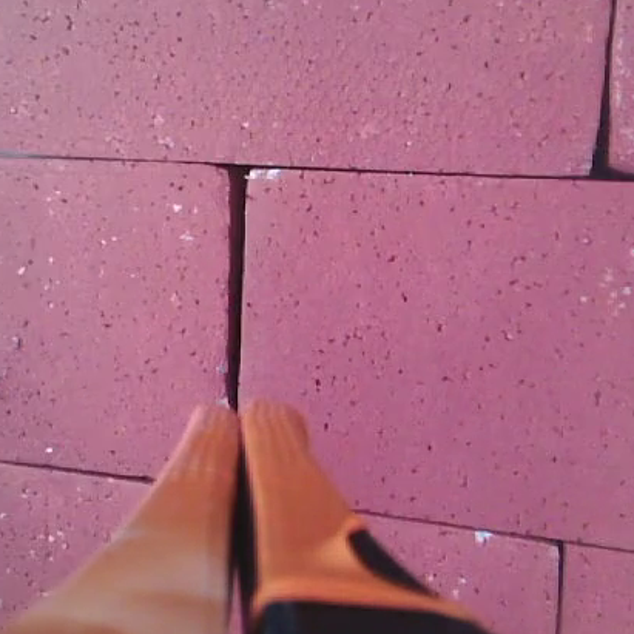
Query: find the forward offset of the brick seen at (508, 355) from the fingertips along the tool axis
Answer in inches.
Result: about 4.8 in
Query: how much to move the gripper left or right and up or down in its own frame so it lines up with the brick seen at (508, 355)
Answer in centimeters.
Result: right by 8.8 cm and down by 4.7 cm
